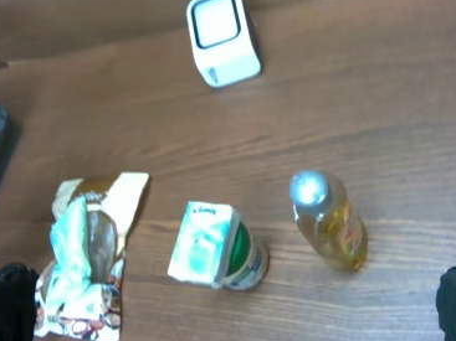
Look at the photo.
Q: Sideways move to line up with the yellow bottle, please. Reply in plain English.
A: The side offset from the fingertips to the yellow bottle works out to 6.9 centimeters right.
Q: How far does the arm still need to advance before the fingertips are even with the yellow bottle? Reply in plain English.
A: The along-axis distance from the fingertips to the yellow bottle works out to 20.1 centimeters.
